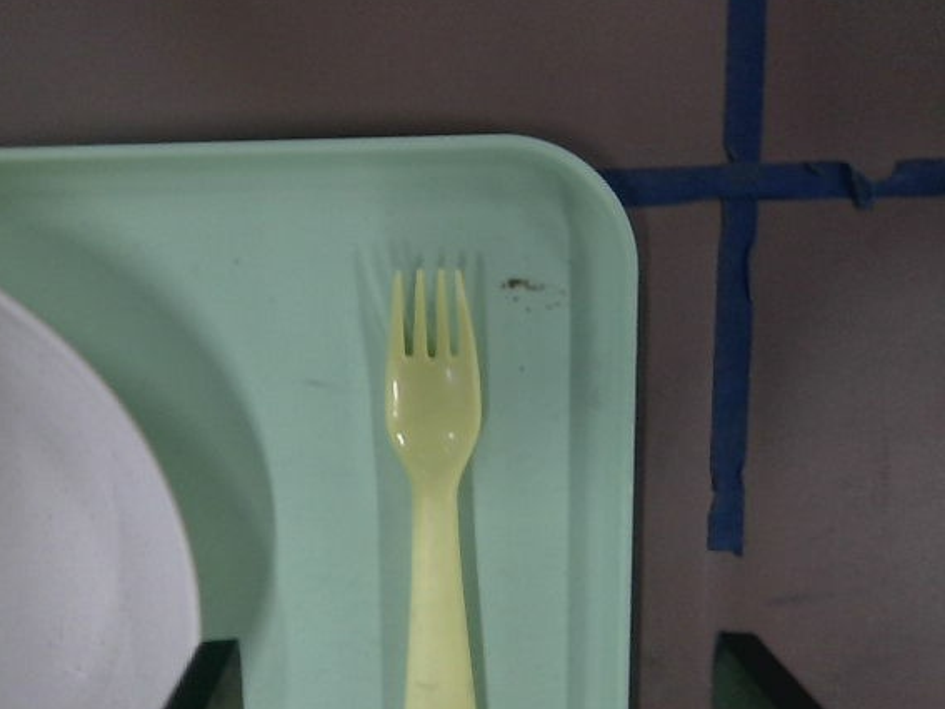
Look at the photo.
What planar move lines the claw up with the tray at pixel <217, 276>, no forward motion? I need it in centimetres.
6.5 centimetres left; 7.9 centimetres up
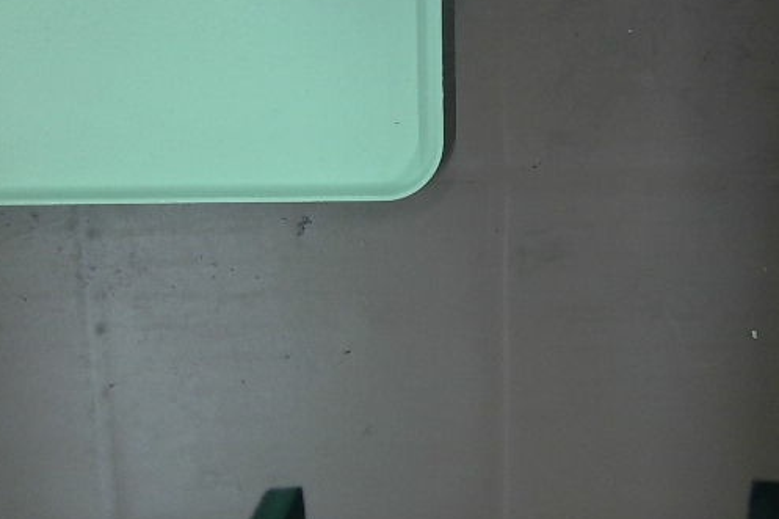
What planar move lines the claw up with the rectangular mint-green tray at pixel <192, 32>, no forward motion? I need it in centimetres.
17.1 centimetres left; 14.7 centimetres up
